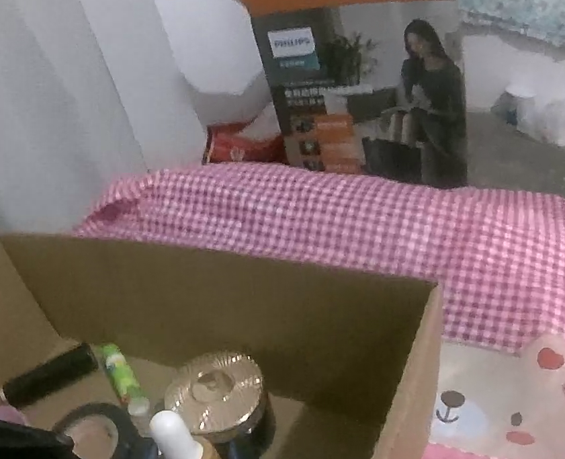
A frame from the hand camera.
For this image, determine the depth of the pink-and-white checked cloth at (533,281). A rough figure will do. Don't use digits. Write "unknown" for anything that's not in the picture.

thirty-three centimetres

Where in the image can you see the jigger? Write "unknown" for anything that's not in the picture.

unknown

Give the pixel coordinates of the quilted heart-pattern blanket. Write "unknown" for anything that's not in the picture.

unknown

How far is the ribbed gold lid at (213,392) located from pixel (230,120)? A rough figure will do. Don't use digits. Write "unknown" for anything that's not in the picture.

one hundred forty-three centimetres

